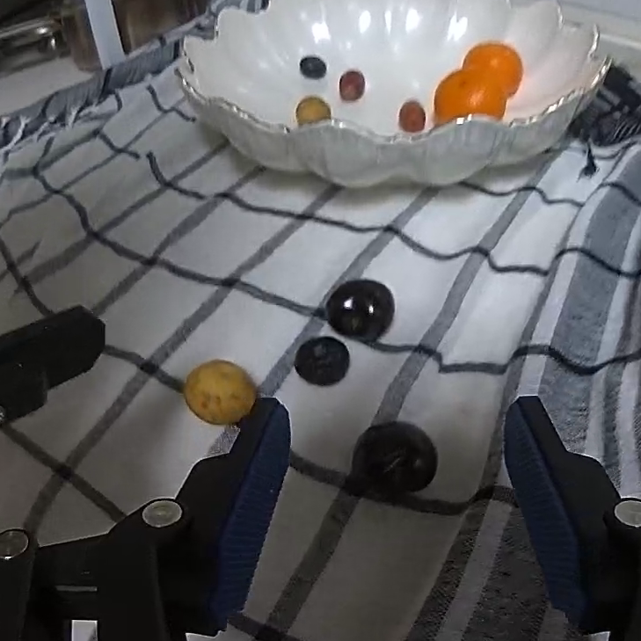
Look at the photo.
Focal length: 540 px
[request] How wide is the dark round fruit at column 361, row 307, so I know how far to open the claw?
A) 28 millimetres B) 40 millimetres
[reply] A
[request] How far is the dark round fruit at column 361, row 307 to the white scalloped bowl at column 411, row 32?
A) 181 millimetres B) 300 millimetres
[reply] B
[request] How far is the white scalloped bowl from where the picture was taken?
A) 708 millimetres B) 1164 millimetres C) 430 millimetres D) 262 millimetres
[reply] C
